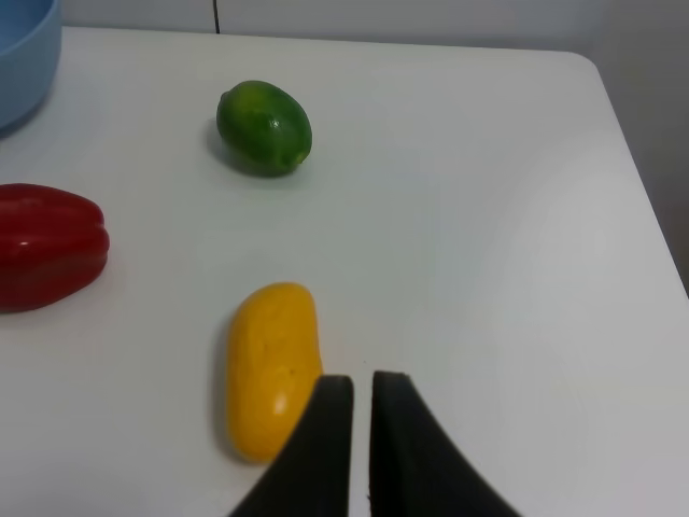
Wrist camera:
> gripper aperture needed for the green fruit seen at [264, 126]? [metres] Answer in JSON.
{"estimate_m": 0.079}
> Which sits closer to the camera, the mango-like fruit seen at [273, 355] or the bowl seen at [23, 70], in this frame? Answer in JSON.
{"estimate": "mango-like fruit"}
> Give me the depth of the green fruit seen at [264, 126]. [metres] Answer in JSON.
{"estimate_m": 0.504}
